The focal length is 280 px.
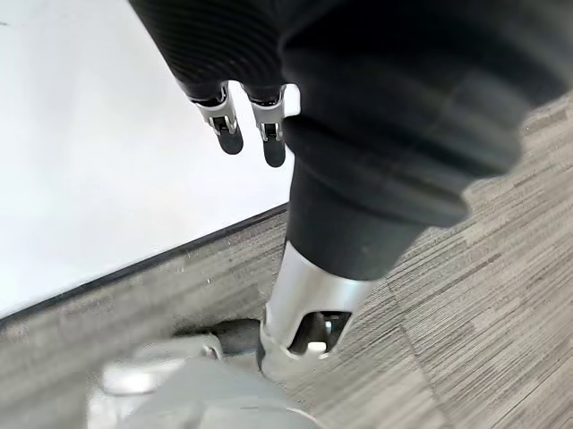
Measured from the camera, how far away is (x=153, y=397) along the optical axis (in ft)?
0.59

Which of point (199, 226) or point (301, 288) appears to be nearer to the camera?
point (301, 288)

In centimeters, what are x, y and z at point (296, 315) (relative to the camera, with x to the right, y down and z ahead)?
(0.1, 2.5, 8.1)

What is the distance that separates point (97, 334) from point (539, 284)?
103.8 cm

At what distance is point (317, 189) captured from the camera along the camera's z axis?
0.06 m

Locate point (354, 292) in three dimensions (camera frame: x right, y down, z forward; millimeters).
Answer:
(16, 16, 73)

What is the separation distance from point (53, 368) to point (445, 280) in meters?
0.80

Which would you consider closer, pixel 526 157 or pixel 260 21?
pixel 260 21

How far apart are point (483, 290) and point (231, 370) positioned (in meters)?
0.73

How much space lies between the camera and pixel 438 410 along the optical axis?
60.6 cm

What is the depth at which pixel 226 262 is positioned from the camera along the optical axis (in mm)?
554

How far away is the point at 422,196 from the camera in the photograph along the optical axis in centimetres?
5.5

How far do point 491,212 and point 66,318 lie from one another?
0.98m

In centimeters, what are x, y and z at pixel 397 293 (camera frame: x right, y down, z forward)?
(23.6, 14.6, 64.2)

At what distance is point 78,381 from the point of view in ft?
1.50

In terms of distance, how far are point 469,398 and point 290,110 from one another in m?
0.72

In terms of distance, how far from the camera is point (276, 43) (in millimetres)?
69

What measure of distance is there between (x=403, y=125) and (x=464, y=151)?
1.3 centimetres

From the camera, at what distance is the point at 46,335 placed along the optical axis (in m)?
0.46

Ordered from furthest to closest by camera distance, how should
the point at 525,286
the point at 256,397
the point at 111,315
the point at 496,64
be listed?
the point at 525,286, the point at 111,315, the point at 256,397, the point at 496,64

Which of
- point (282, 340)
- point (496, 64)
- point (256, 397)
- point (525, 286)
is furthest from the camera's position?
point (525, 286)

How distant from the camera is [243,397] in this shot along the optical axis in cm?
16.9

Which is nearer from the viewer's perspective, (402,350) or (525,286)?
(402,350)
